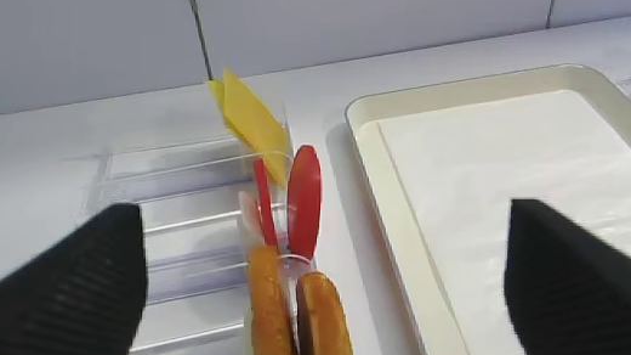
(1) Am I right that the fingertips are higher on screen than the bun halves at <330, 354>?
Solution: yes
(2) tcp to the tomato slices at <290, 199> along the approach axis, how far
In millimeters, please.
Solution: ~287mm
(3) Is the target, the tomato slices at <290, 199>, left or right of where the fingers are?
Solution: left
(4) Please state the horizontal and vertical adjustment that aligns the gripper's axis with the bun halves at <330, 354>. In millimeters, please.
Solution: right 4mm and down 144mm
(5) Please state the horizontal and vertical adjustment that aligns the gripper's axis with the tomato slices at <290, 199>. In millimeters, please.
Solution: left 21mm and down 159mm
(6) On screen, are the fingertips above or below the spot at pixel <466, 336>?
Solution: above
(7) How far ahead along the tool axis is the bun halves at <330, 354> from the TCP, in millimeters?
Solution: ~119mm
